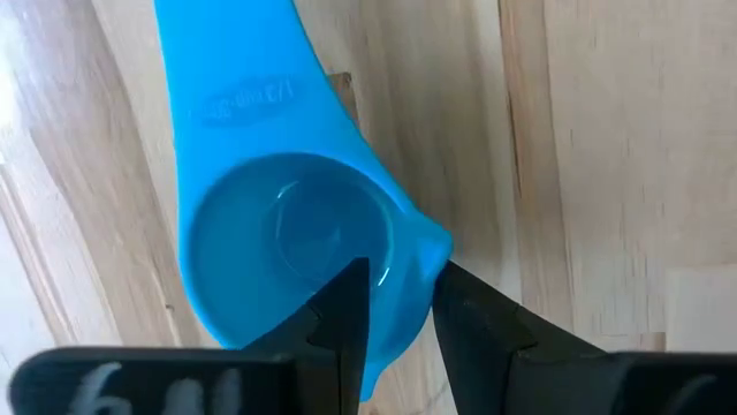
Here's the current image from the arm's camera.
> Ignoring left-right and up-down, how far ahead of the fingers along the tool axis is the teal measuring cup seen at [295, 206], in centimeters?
2.1
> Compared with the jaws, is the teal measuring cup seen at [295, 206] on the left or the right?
left
